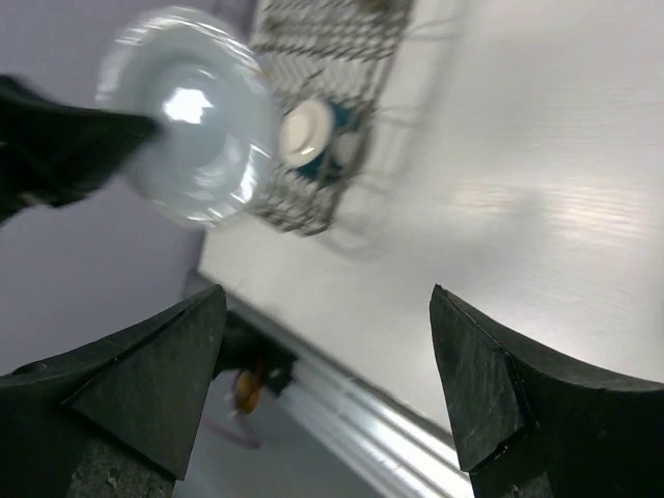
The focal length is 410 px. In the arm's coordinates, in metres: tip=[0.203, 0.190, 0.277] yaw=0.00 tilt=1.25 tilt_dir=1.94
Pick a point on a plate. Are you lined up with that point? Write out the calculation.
Plate: at (176, 67)
Going straight down, the gripper lands at: (579, 316)
Offset right in the image ~ -0.144 m
Offset up in the image ~ 0.166 m
Image right, in the arm's axes = (cos(yaw), sin(yaw)) = (cos(0.00), sin(0.00)) = (1.000, 0.000)
Image up, in the arm's axes = (-sin(yaw), cos(yaw)) = (0.000, 1.000)
Move = offset right * image right + offset up * image up = -0.144 * (1.000, 0.000) + 0.166 * (0.000, 1.000) = (-0.144, 0.166) m
Goal = tip + move = (0.203, 0.190) + (-0.144, 0.166) = (0.059, 0.356) m
Length of the move = sqrt((-0.144)**2 + 0.166**2) = 0.220 m
Lined up (within 0.02 m)? 0.220 >= 0.02, so no
